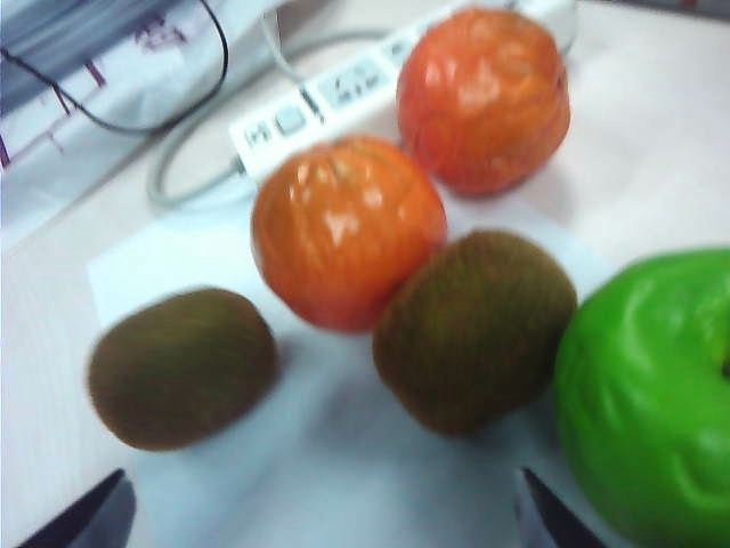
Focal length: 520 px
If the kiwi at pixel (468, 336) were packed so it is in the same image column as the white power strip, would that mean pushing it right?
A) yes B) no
B
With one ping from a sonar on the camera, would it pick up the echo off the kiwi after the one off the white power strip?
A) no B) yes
A
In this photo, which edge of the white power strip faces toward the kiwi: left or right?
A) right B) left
A
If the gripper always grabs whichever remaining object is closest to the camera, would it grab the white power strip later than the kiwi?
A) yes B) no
A
